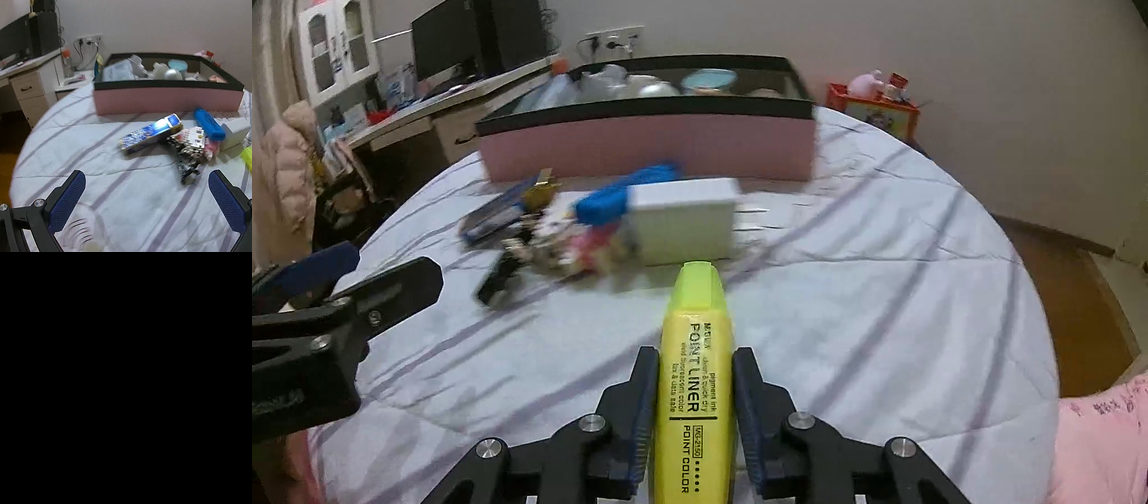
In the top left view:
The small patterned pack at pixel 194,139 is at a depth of 171 millimetres.
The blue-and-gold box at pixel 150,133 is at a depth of 177 millimetres.
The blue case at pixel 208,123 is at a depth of 183 millimetres.
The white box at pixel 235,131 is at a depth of 163 millimetres.
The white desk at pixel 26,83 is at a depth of 750 millimetres.
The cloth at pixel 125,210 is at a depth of 122 millimetres.
